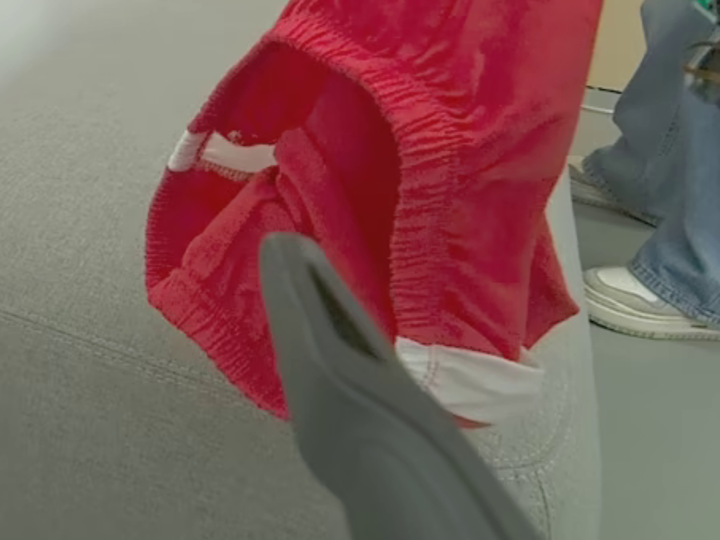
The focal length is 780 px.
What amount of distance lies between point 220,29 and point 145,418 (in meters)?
0.54

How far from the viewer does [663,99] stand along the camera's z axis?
3.850 ft

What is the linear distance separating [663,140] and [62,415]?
1.01 metres

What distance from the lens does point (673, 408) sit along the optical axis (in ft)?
3.54

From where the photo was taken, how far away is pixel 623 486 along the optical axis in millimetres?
935

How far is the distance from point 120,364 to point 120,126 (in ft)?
0.81

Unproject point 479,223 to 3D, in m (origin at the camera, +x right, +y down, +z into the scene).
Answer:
(0.035, -0.015, 0.261)

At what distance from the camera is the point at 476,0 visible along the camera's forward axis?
25.9 cm

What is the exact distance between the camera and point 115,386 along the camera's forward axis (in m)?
0.44

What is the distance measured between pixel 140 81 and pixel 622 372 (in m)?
0.73

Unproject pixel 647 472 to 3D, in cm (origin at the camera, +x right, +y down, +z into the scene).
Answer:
(29.7, 21.6, 96.7)

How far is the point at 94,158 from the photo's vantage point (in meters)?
0.56

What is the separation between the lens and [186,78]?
705 mm

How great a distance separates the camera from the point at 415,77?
266 millimetres

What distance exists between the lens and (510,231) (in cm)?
26.3

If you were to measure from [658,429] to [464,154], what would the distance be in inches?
33.95

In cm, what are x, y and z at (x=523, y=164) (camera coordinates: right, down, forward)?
(4.8, -3.3, 25.9)

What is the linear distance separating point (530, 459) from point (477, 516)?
1.306ft
